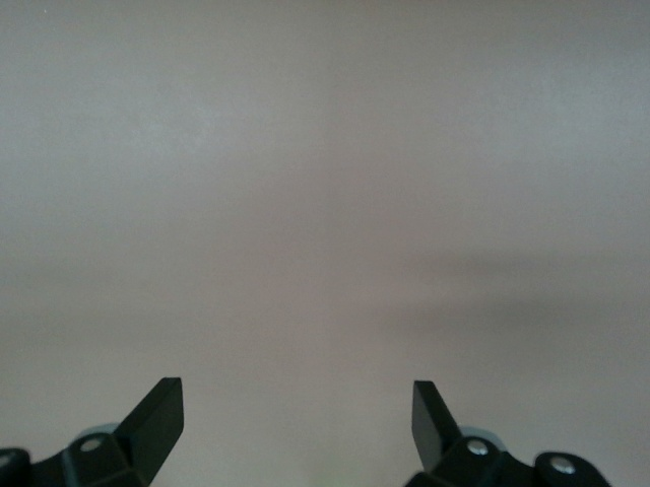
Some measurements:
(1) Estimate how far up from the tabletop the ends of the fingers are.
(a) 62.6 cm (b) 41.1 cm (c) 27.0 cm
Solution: (b) 41.1 cm
